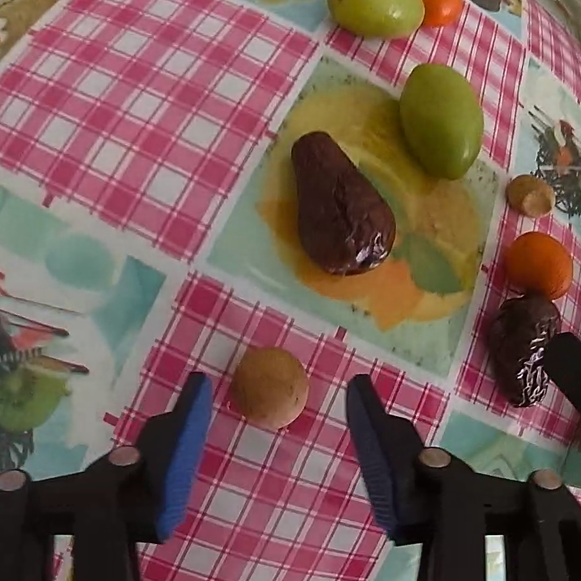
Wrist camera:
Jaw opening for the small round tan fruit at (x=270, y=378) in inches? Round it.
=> 1 in
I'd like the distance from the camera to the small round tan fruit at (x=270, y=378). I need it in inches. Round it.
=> 5 in
